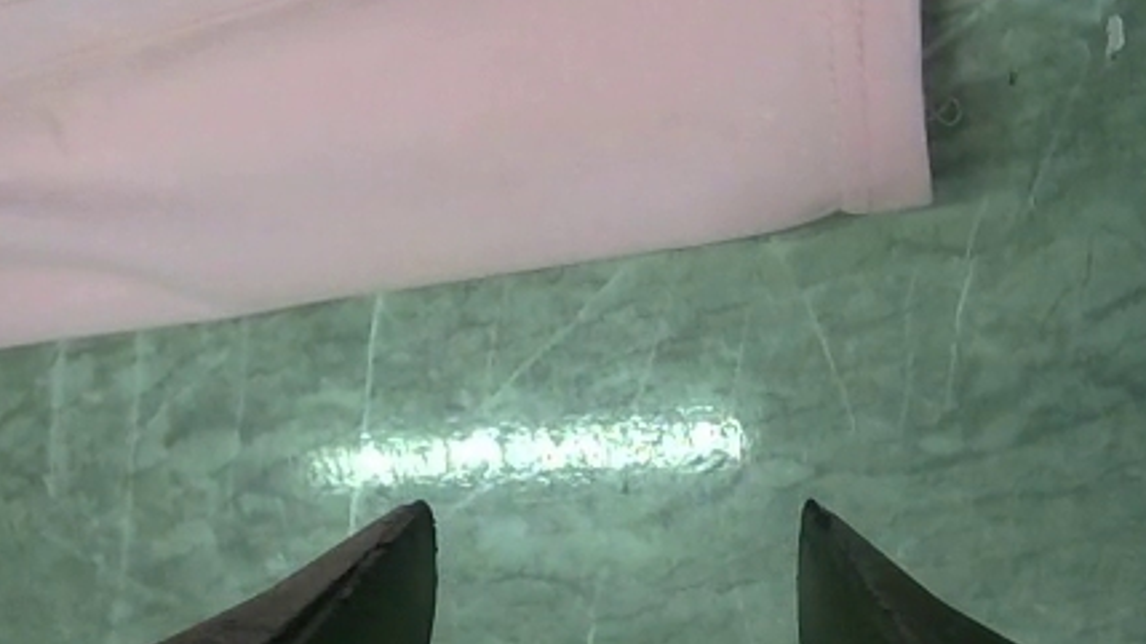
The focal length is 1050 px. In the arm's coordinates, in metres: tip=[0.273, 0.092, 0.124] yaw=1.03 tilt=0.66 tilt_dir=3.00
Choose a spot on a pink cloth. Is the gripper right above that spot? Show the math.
Pink cloth: at (150, 46)
Going straight down, the gripper lands at: (769, 358)
Error right in the image ~ -0.166 m
Error up in the image ~ 0.075 m
Image right, in the arm's axes = (cos(yaw), sin(yaw)) = (cos(1.03), sin(1.03)) = (0.515, 0.857)
Image up, in the arm's axes = (-sin(yaw), cos(yaw)) = (-0.857, 0.515)
Move = error right * image right + error up * image up = -0.166 * (0.515, 0.857) + 0.075 * (-0.857, 0.515) = (-0.150, -0.104) m
New position = tip + move = (0.273, 0.092) + (-0.150, -0.104) = (0.123, -0.012) m
Length of the move = sqrt((-0.150)**2 + (-0.104)**2) = 0.183 m
Lined up (within 0.02 m)? 0.183 >= 0.02, so no
